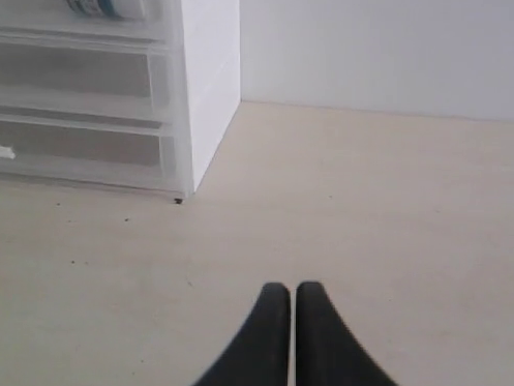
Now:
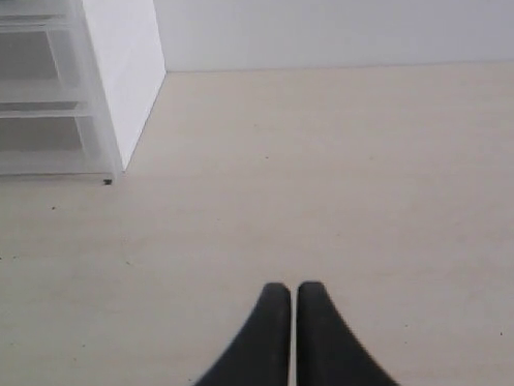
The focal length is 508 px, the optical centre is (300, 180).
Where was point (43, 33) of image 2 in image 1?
[144, 56]
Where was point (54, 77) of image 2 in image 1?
[147, 96]
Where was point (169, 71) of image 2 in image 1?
[243, 100]
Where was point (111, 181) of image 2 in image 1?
[181, 201]
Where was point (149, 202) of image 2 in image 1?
[215, 225]
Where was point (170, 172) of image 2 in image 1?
[237, 198]
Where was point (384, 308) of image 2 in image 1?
[441, 371]
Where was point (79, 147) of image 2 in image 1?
[157, 164]
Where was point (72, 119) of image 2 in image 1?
[156, 138]
